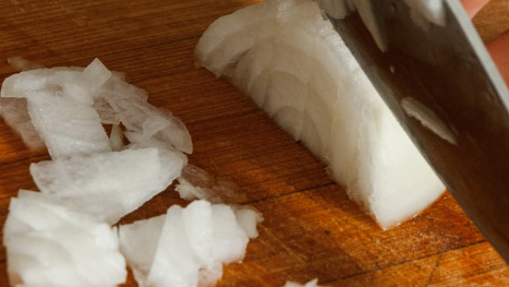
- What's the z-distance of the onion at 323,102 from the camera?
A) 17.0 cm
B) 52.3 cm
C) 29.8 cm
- C
